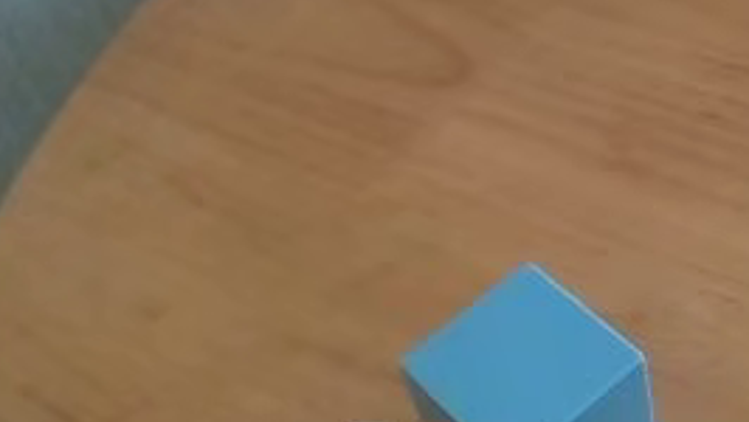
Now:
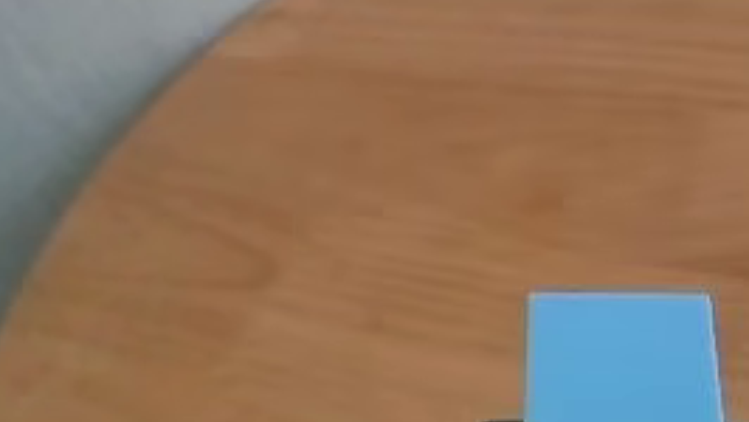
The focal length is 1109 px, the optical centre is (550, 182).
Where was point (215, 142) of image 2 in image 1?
out of view
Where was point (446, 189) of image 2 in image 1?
[728, 0]
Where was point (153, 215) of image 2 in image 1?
out of view
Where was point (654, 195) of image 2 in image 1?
out of view
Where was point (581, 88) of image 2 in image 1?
out of view
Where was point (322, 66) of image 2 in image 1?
out of view
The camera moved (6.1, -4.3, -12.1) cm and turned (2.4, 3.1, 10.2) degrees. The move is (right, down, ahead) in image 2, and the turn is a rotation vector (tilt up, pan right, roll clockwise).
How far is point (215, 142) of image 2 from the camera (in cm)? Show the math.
Match in image 1: out of view, so can't triangulate
Depth by eye ≈ 45.7 cm
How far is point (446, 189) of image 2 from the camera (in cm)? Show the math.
Match in image 1: (728, 0)
Lens distortion: small
Without the rotation = (728, 0) rotated by (-2.4, -3.1, -10.2) degrees = (636, 25)
Disparity in x = 636 - 446 = 190 px
Pixels from centre = 636 - 550 = 86 px
Depth = (focal length * move right - pixels from centre * move ahead) / disparity = (1109 * 6.1 - 86 * (-12.1)) / 190 = (6764.9 - (-1040.6)) / 190 = 7805.5 / 190 = 41.1 cm
